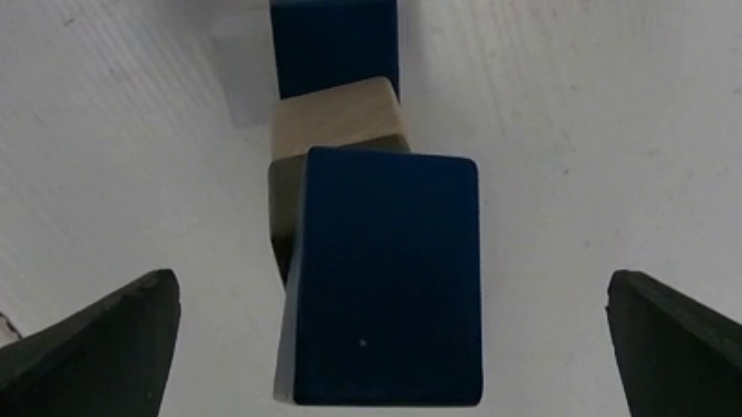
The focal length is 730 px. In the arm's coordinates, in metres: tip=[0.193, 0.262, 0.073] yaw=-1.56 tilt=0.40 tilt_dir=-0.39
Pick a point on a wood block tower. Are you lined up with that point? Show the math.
Wood block tower: pixel (377, 262)
Spot straight below the gripper: (356, 100)
Gap right in the image ≈ -0.008 m, after correcting for the viewing angle (in raw pixels, the point is right of the landing spot)
Gap up in the image ≈ 0.023 m, after correcting for the viewing angle (in raw pixels, the point is below the landing spot)
Image right, in the arm's axes = (cos(yaw), sin(yaw)) = (cos(-1.56), sin(-1.56)) = (0.011, -1.000)
Image up, in the arm's axes = (-sin(yaw), cos(yaw)) = (1.000, 0.011)
Move = gap right * image right + gap up * image up = -0.008 * (0.011, -1.000) + 0.023 * (1.000, 0.011) = (0.023, 0.008) m
Target = tip + move = (0.193, 0.262) + (0.023, 0.008) = (0.216, 0.270) m
Distance to move = sqrt(0.023^2 + 0.008^2) = 0.024 m
Lined up (within 0.02 m)? 0.024 >= 0.02, so no
